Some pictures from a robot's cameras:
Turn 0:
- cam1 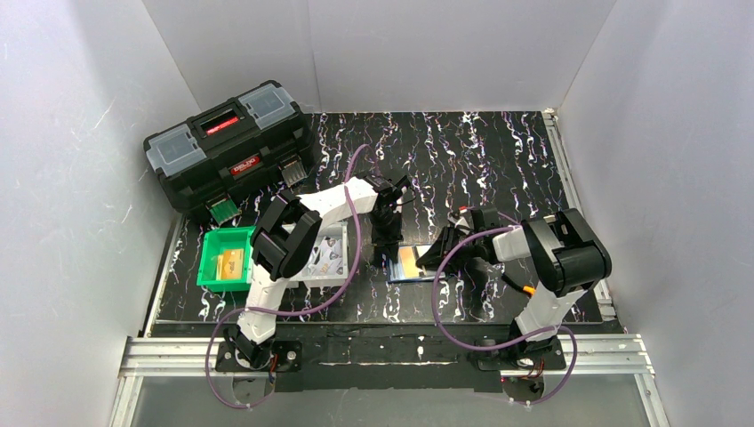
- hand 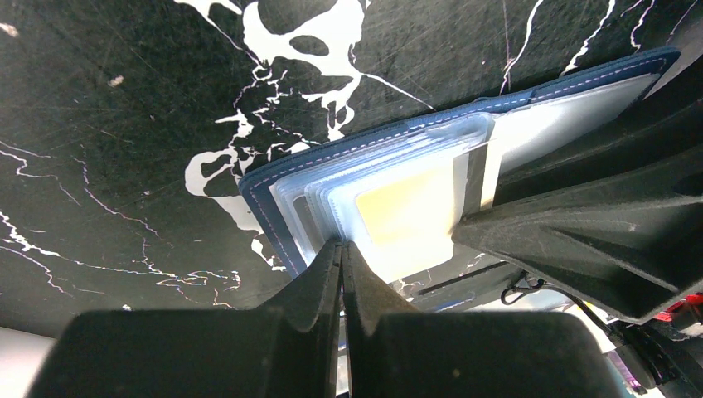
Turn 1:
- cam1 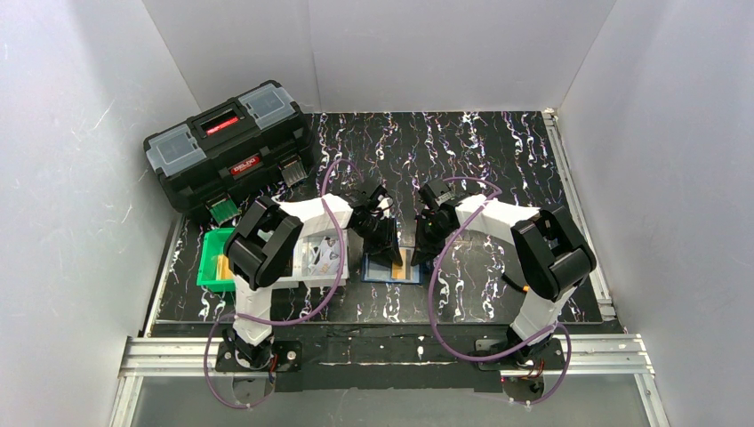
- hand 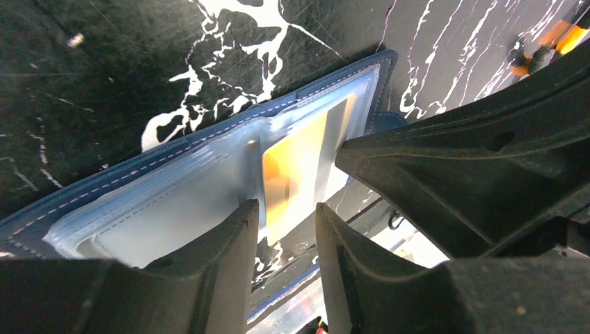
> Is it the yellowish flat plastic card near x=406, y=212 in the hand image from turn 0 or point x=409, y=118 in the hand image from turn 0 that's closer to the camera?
Point x=409, y=118 in the hand image from turn 0.
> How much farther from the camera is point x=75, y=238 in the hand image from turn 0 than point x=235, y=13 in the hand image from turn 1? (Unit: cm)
2.9 cm.
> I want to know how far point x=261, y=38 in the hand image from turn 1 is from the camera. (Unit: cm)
9.2 cm.
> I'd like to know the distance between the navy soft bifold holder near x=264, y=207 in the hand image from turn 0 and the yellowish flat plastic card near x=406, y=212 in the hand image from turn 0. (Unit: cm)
5.4 cm.
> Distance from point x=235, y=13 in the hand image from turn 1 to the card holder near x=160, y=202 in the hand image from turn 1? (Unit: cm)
6.6 cm.
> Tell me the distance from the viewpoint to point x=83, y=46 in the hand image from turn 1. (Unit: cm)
6.6 cm.
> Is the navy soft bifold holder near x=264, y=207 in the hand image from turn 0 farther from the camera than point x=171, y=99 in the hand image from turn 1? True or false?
True.
